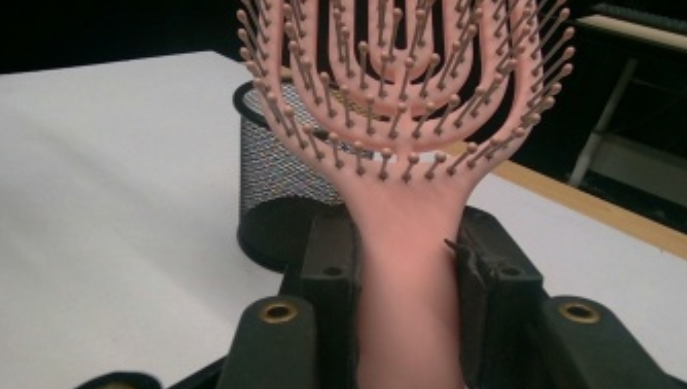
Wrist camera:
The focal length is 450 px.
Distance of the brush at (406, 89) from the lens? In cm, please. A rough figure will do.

8 centimeters

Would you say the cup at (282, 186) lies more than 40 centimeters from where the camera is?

no

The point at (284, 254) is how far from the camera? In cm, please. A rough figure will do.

27 centimeters

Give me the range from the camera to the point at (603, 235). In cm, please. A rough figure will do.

37 centimeters

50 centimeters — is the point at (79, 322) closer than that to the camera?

yes

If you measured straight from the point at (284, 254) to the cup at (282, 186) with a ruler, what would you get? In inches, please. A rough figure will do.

2 inches

